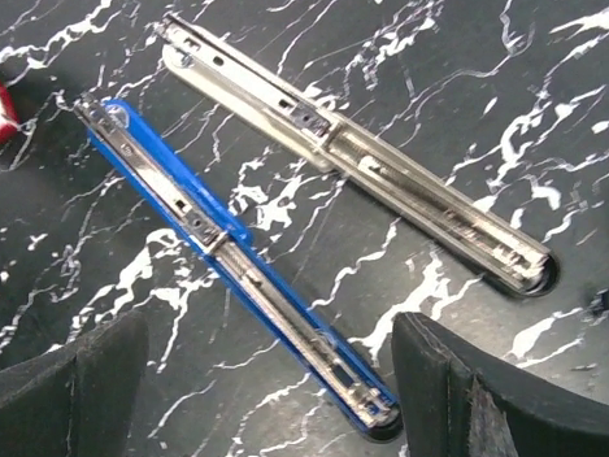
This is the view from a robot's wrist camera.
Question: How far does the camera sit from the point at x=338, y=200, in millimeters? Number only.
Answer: 309

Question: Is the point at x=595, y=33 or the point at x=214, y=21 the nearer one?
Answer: point at x=595, y=33

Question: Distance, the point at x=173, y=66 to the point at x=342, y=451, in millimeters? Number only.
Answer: 272

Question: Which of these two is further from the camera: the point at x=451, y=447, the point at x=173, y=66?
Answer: point at x=173, y=66

